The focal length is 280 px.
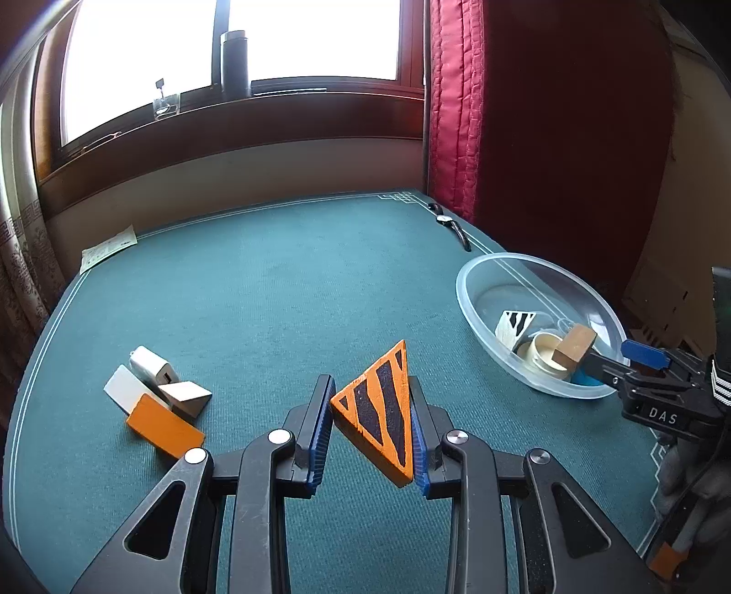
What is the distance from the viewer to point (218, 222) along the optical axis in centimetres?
45.8

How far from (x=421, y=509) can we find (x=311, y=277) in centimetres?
26.9

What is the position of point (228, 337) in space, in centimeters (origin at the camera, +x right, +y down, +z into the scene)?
(-13.4, 2.8, 25.1)

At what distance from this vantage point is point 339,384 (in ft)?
0.724

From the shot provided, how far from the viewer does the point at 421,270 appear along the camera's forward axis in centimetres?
35.5

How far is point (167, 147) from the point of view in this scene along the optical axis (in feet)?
1.353

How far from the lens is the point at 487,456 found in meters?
0.067

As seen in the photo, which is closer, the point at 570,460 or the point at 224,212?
the point at 570,460

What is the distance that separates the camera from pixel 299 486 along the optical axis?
64 millimetres

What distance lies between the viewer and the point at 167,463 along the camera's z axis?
14.8cm

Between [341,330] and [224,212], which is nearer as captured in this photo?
[341,330]

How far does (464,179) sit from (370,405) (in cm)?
50.6

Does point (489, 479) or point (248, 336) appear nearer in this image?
point (489, 479)

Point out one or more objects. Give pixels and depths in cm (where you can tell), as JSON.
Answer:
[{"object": "white block", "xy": [125, 389]}, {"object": "wristwatch", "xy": [450, 224], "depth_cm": 46.0}, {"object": "white charger plug", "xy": [151, 368], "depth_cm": 17.9}, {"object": "pale wooden wedge", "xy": [187, 395], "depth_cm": 17.8}, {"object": "orange block", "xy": [165, 425], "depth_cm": 15.0}, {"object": "green table", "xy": [273, 292], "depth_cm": 30.7}]

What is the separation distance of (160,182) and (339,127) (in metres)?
0.420

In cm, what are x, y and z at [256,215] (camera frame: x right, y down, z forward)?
(-20.5, -17.6, 47.9)

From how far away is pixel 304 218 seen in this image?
1.537 feet

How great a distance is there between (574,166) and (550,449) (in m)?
0.646
